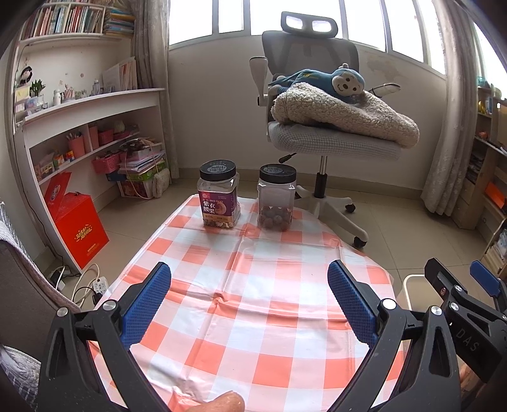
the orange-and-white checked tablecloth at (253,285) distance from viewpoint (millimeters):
384
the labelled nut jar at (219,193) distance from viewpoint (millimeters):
485
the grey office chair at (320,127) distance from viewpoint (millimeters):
536
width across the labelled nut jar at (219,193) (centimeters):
9.9
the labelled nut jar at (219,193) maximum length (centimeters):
18.5
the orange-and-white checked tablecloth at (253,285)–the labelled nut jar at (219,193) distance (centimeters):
23.8
